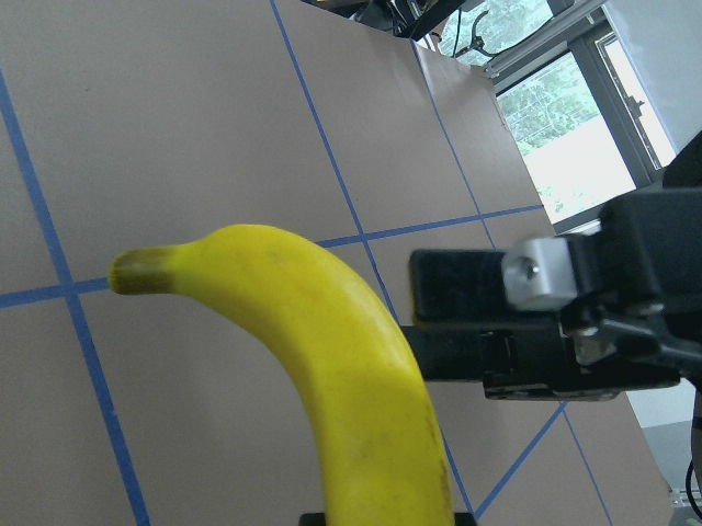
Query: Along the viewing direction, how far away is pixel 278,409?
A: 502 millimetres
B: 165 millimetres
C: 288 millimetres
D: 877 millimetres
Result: A
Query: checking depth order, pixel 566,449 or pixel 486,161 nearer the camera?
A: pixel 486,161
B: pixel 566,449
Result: B
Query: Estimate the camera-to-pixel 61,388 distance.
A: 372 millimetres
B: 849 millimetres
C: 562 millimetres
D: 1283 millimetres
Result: A
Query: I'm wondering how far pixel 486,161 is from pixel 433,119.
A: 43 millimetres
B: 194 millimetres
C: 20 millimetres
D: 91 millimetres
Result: B
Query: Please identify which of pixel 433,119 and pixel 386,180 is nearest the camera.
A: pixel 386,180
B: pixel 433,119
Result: A
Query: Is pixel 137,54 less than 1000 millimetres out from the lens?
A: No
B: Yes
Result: B
